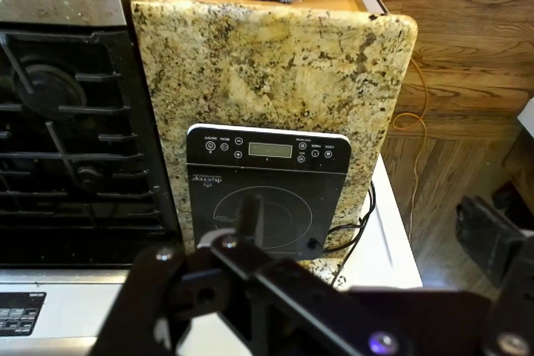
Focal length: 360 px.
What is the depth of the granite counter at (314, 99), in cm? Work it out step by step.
True size ≈ 43.8 cm
Endpoints: (157, 126), (401, 85)
Size in pixels = √((401 - 157)² + (126 - 85)²) = 247 px
Distance = focal length × true size / size in pixels = 360 × 43.8 / 247 = 63.8 cm
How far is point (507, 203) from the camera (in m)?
2.254
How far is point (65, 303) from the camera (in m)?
0.712
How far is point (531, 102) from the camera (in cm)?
181.6
